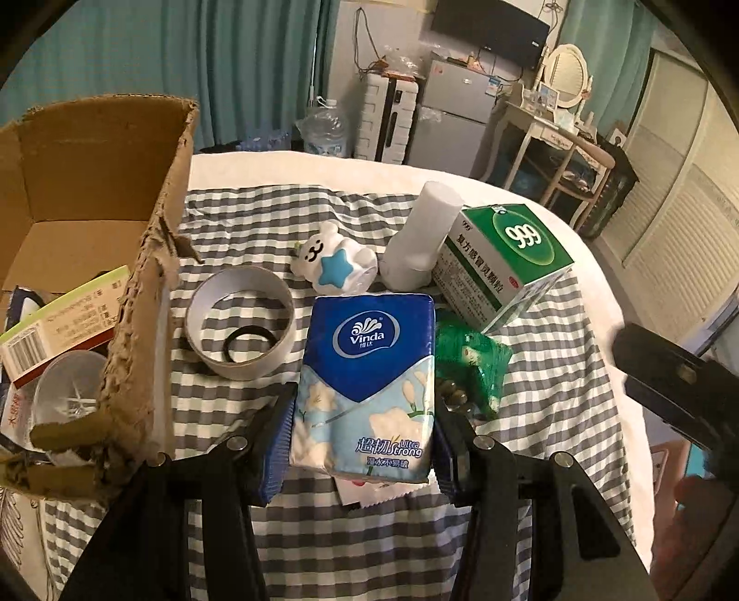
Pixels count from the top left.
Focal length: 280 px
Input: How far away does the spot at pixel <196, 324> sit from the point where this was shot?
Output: ~18.8cm.
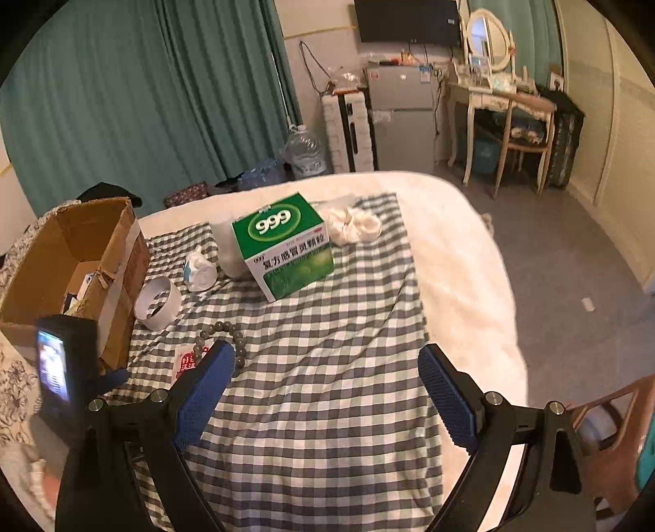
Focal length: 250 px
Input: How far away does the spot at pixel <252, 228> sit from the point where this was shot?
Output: ~26.1cm.
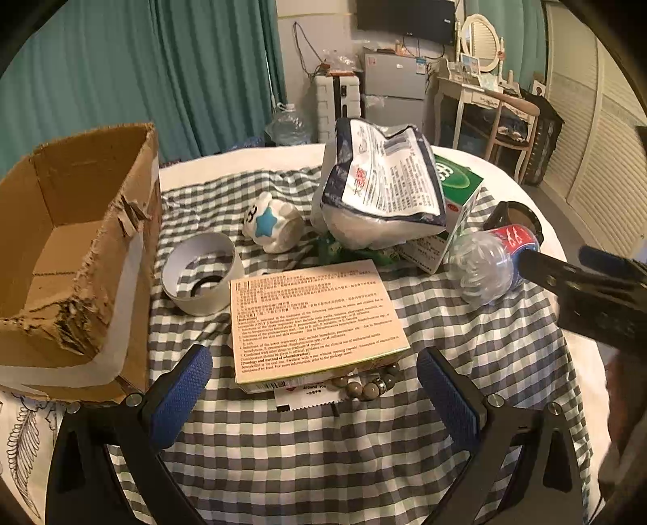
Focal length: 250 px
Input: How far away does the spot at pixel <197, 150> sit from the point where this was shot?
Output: ~176.2cm.
